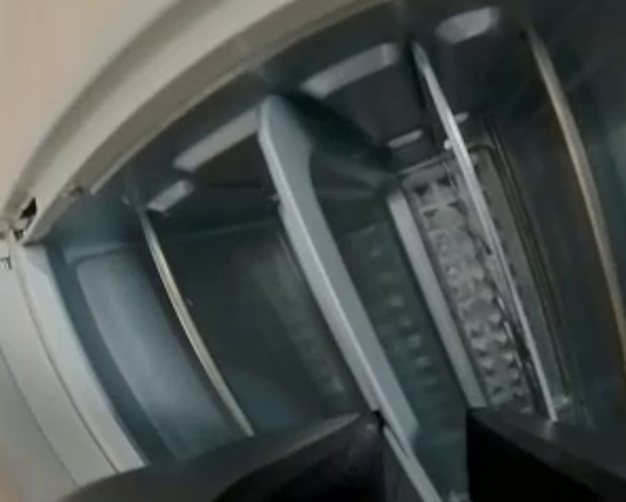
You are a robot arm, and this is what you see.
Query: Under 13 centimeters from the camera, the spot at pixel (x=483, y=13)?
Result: yes
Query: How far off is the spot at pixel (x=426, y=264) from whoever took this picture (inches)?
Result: approximately 11.1 inches
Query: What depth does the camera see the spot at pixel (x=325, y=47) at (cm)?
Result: approximately 7.4 centimeters
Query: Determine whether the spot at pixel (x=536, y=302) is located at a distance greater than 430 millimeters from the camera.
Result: no
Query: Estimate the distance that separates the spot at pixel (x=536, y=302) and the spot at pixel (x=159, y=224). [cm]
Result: approximately 30.0 centimeters
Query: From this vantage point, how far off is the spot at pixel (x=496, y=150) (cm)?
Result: approximately 23.4 centimeters
